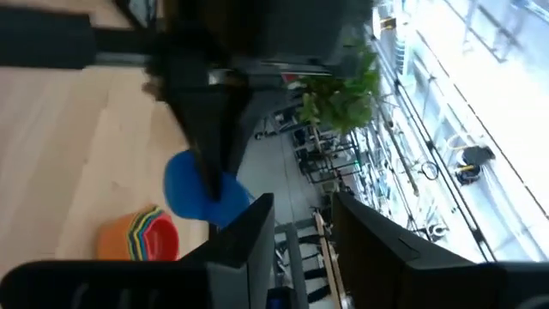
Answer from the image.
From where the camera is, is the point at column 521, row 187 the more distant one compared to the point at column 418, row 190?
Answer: No.
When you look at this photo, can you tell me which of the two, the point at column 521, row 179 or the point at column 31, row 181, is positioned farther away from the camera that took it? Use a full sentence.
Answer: Of the point at column 521, row 179 and the point at column 31, row 181, the more remote from the camera is the point at column 521, row 179.
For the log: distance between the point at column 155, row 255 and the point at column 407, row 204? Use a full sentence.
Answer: The segment joining the point at column 155, row 255 and the point at column 407, row 204 has a length of 4.36 meters.
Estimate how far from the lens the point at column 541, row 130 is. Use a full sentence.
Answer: The camera sees the point at column 541, row 130 at a depth of 2.76 meters.
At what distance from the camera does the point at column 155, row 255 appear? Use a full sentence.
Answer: The distance between the lens and the point at column 155, row 255 is 0.34 meters.
